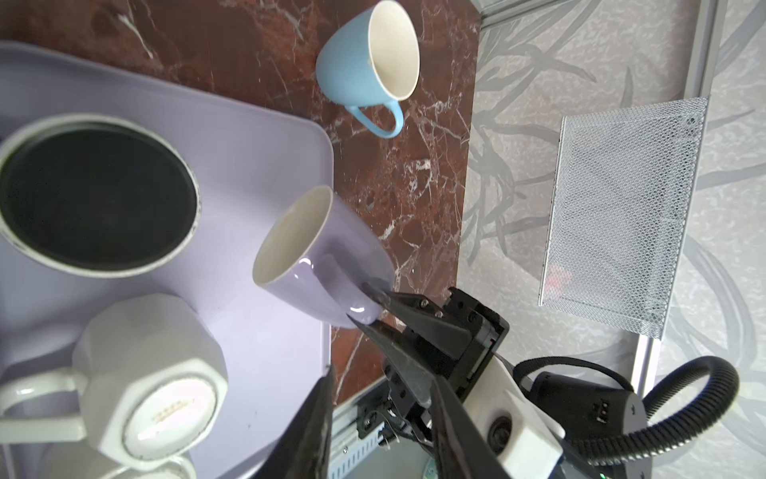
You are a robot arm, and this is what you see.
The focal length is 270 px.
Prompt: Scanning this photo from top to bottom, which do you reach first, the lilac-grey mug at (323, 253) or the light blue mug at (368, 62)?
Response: The light blue mug

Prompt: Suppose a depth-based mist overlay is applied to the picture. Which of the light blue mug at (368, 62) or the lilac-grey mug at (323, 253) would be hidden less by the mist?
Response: The lilac-grey mug

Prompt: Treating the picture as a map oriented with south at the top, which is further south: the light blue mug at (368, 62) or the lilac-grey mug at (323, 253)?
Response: The light blue mug

